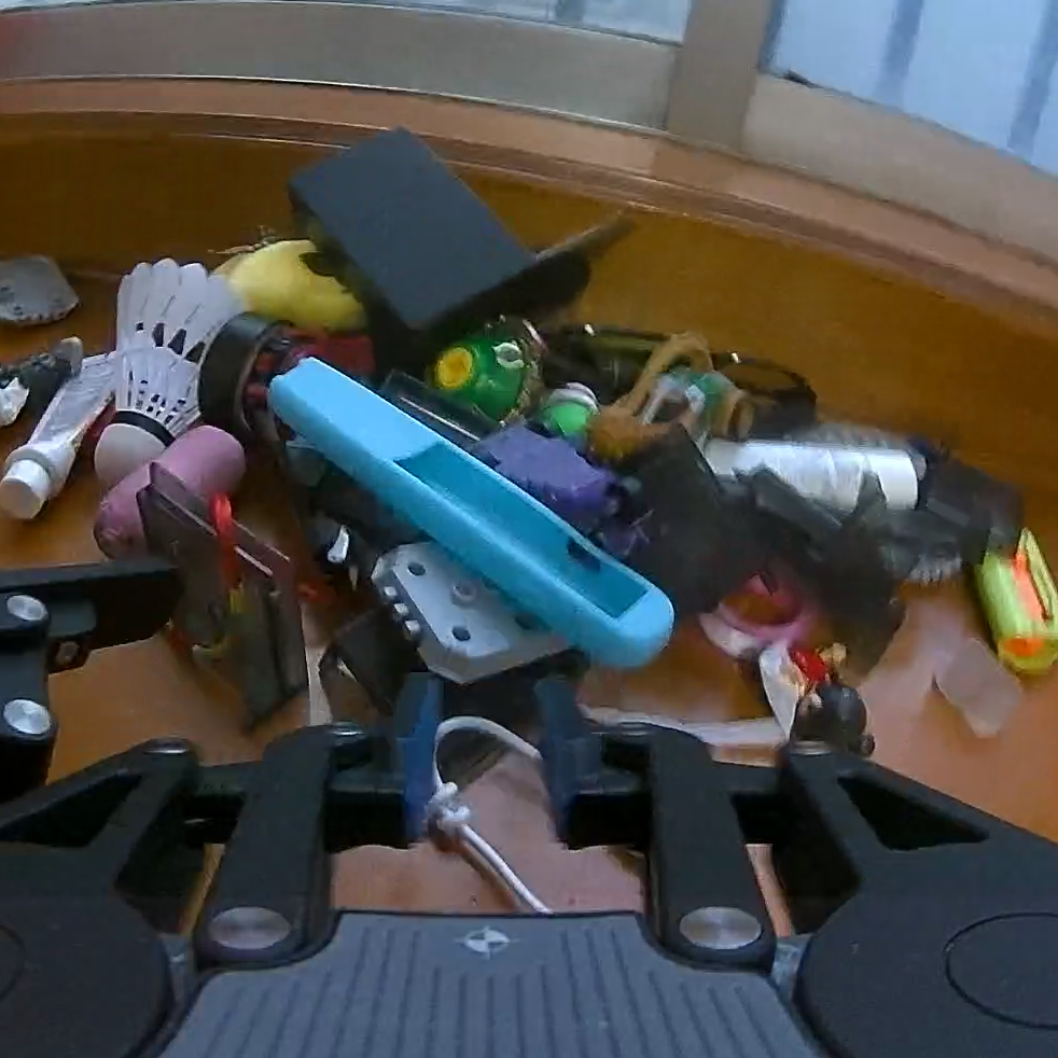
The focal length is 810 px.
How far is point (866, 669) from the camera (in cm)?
24.4
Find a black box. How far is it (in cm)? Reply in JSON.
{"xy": [421, 241], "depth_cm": 29.6}
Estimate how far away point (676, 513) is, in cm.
23.7
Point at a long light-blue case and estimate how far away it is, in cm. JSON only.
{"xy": [470, 495], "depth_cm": 24.5}
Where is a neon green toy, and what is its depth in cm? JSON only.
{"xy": [1019, 603], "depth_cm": 26.6}
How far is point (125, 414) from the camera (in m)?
0.271
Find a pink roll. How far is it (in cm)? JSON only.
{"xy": [204, 459], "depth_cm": 26.0}
